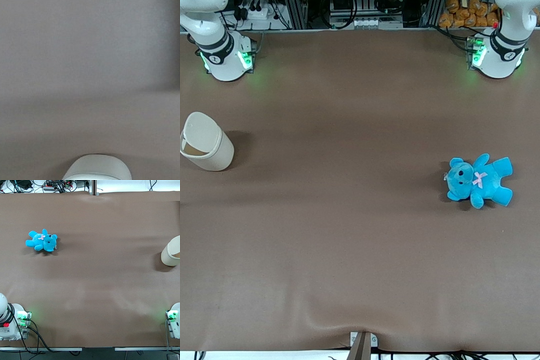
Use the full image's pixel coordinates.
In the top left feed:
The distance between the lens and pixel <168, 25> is 58 cm.
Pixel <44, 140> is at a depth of 64 cm.
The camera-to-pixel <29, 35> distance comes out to 62 cm.
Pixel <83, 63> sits 61 cm from the camera.
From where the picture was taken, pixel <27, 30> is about 62 cm away.
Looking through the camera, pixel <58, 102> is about 63 cm away.
